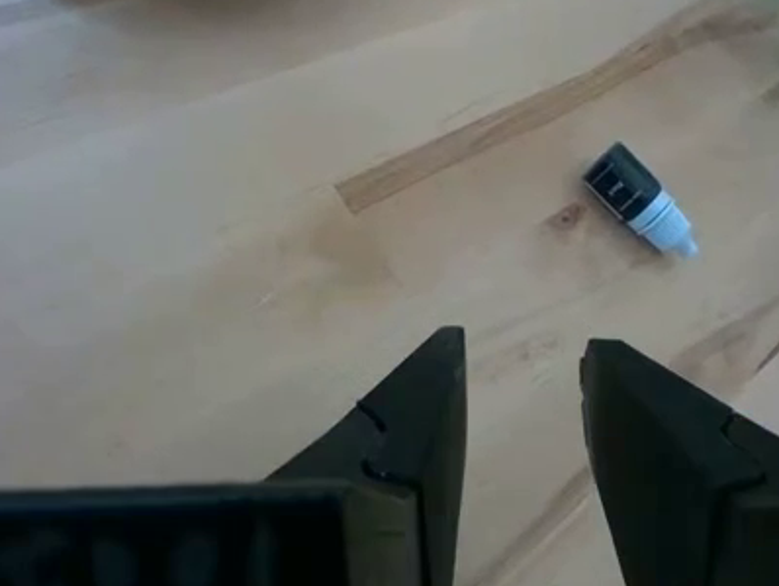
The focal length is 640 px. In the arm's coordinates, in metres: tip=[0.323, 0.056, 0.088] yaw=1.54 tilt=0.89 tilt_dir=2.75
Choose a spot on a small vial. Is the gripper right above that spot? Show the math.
Small vial: pixel (621, 183)
Spot straight below the gripper: (392, 439)
Offset right in the picture ~ 0.071 m
Offset up in the picture ~ 0.088 m
Picture right, in the arm's axes = (cos(yaw), sin(yaw)) = (cos(1.54), sin(1.54)) = (0.031, 1.000)
Picture up, in the arm's axes = (-sin(yaw), cos(yaw)) = (-1.000, 0.031)
Move = offset right * picture right + offset up * picture up = 0.071 * (0.031, 1.000) + 0.088 * (-1.000, 0.031) = (-0.086, 0.074) m
Goal = tip + move = (0.323, 0.056) + (-0.086, 0.074) = (0.237, 0.130) m
Distance to move = sqrt((-0.086)**2 + 0.074**2) = 0.113 m
Lined up (within 0.02 m)? 0.113 >= 0.02, so no
